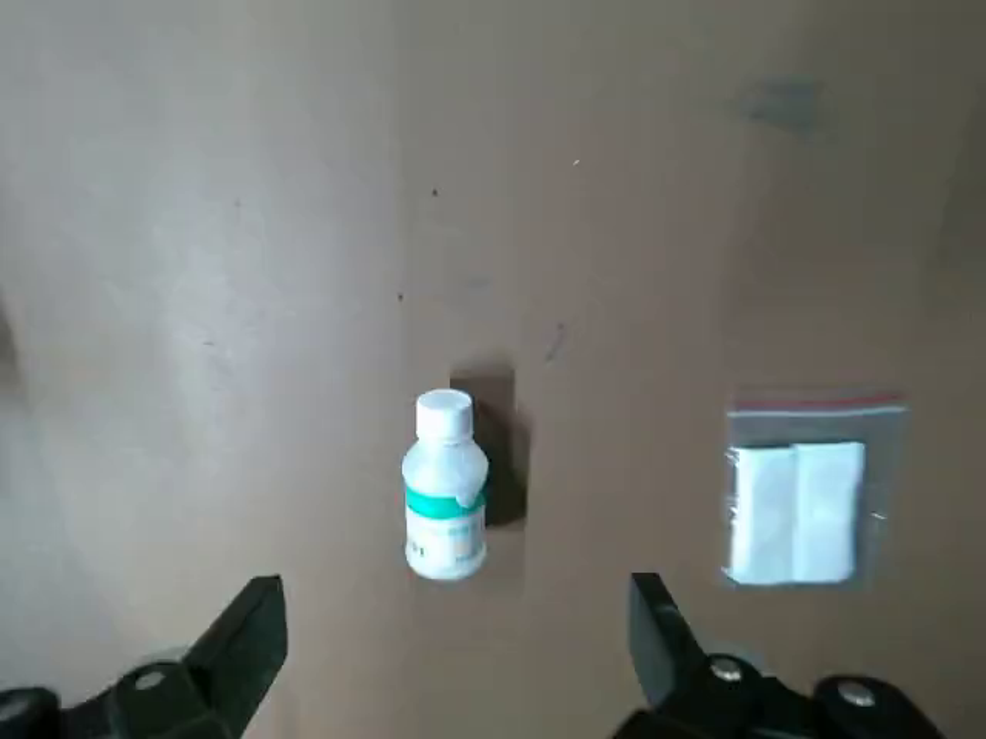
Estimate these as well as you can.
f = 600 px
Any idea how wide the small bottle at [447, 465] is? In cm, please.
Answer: About 4.0 cm, judging by the image.
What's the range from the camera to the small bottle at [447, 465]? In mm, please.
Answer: That's 307 mm.
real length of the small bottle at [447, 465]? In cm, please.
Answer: Approximately 10.3 cm.
